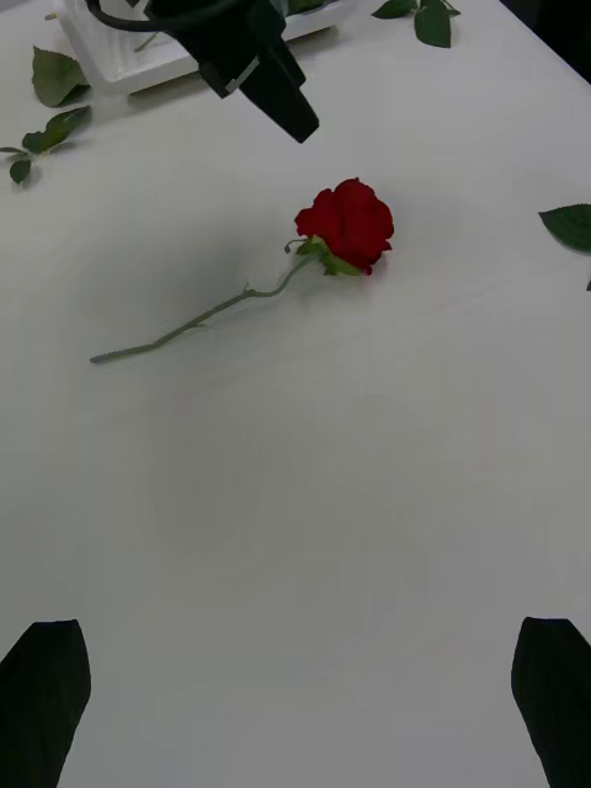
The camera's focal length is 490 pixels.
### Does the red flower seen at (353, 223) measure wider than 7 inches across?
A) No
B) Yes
A

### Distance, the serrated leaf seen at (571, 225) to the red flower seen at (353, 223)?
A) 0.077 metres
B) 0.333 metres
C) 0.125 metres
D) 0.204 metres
D

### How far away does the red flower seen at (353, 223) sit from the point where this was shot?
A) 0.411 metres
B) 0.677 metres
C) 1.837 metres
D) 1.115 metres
A

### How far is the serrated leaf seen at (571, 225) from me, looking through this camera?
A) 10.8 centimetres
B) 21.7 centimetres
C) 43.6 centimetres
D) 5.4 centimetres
C

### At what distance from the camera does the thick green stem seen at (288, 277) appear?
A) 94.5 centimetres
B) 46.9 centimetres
B

